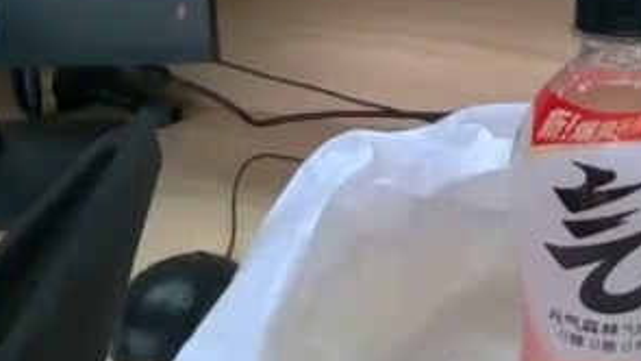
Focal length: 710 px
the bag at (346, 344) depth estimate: 33.5 centimetres
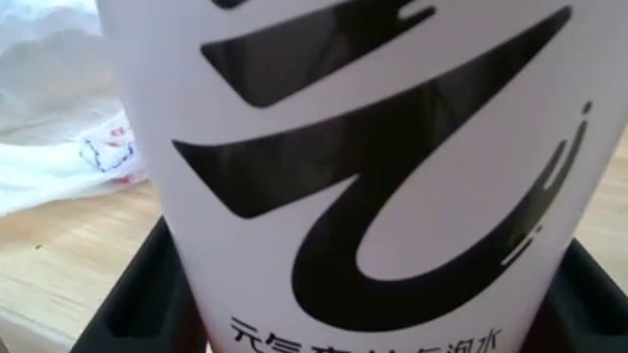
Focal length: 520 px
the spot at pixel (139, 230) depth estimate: 37.5 centimetres
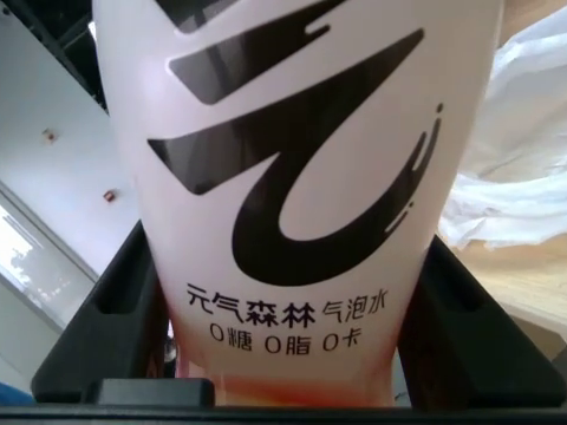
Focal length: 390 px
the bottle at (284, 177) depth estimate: 5.7 centimetres
